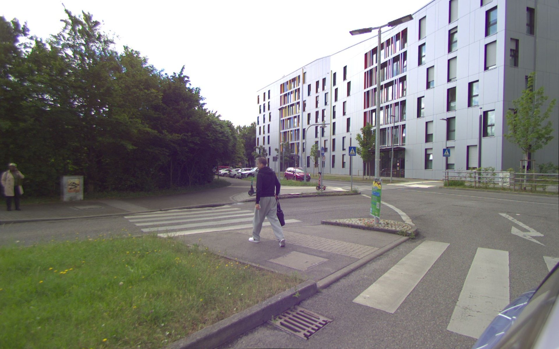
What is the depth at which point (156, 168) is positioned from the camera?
18.9 metres

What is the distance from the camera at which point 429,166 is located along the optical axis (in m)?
31.4

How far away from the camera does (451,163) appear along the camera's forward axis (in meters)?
28.8

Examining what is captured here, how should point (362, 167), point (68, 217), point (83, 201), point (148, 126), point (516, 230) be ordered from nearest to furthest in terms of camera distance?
point (516, 230) → point (68, 217) → point (83, 201) → point (148, 126) → point (362, 167)

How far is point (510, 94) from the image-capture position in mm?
23680

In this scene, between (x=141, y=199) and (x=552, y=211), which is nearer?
(x=552, y=211)

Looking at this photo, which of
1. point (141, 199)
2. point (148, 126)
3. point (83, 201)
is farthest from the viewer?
point (148, 126)

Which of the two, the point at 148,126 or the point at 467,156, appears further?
the point at 467,156

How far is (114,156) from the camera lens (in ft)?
52.4

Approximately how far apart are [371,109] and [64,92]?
1450 inches

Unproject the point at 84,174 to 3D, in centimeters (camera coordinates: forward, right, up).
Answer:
(1584, -1050, -17)

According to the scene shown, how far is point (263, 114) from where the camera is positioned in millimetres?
76789

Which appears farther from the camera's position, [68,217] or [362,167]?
[362,167]

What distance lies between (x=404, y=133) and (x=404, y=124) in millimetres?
956

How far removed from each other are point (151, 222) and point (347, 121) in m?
42.2

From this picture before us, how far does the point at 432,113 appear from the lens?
101 feet

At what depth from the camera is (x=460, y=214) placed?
9.76 metres

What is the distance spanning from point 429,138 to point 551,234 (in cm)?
2690

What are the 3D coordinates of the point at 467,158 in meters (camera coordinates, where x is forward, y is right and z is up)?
(26.81, 17.77, 1.10)

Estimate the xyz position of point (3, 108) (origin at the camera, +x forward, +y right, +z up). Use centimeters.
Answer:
(1180, -1111, 248)

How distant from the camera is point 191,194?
57.0 ft

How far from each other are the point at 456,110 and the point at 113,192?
29867 millimetres

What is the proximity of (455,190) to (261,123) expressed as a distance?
6281 centimetres
